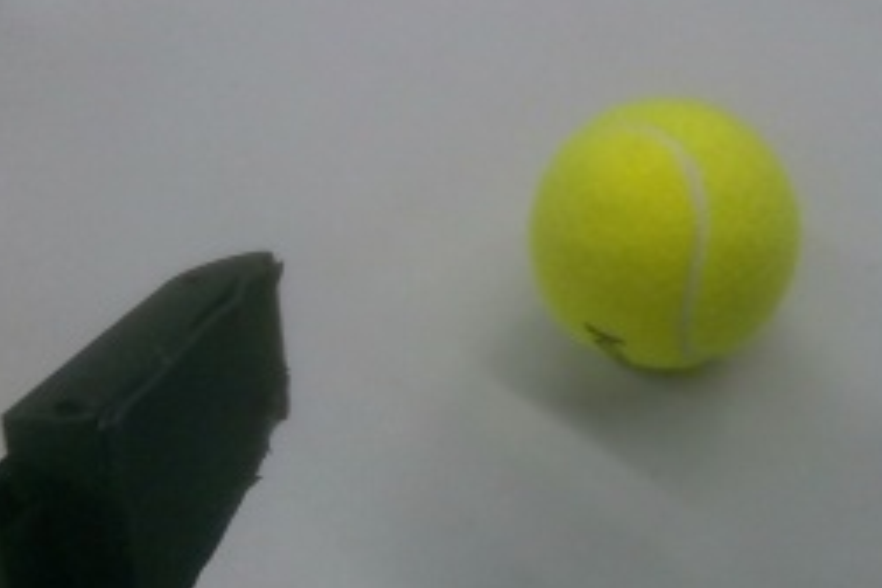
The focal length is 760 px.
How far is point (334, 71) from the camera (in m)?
0.300
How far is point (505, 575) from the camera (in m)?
0.174
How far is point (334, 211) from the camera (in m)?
0.249
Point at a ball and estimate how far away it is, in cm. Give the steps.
Position in the image: (666, 236)
Opposite edges: (544, 171), (785, 292)
Apparent span = sqrt((785 - 544)^2 + (292 - 171)^2) = 270 px
Physical span: about 6.4 cm
Distance from the camera = focal length * physical span / apparent span = 760 * 6.4 / 270 = 18.0 cm
